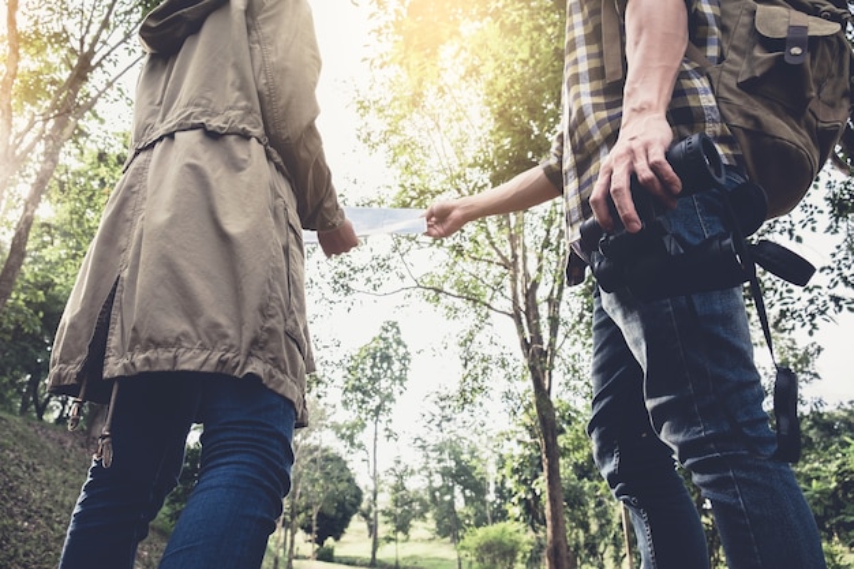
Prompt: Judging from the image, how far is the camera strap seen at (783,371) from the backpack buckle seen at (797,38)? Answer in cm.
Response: approx. 30.3 centimeters

